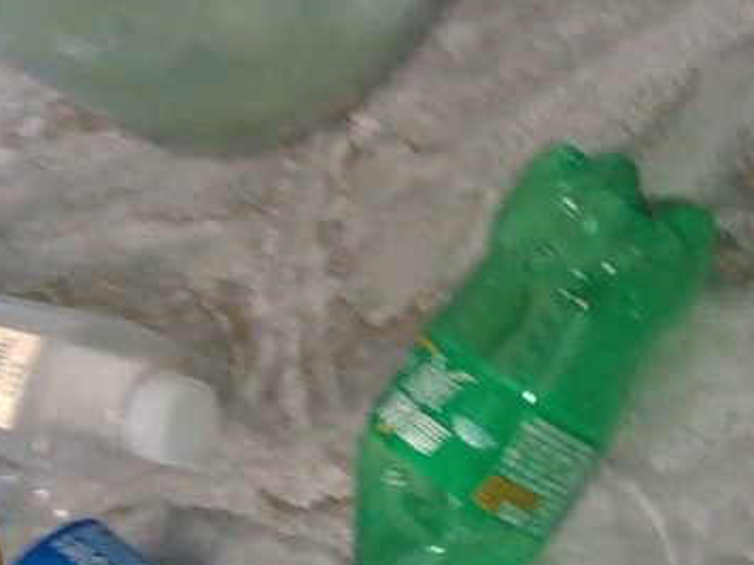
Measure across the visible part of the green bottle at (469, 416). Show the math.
Actual size ≈ 5.5 cm
Opposite edges: (400, 372), (581, 487)
Size in the image = √((581 - 400)² + (487 - 372)²) = 214 px
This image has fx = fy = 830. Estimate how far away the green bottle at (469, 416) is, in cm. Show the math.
Distance = focal length × actual size / size in the image = 830 × 5.5 / 214 = 21.3 cm
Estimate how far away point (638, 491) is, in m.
0.24
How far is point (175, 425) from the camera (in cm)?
27.5
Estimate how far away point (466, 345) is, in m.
0.21
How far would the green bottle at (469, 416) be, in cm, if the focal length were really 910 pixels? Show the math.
Distance = focal length × actual size / size in the image = 910 × 5.5 / 214 = 23.4 cm
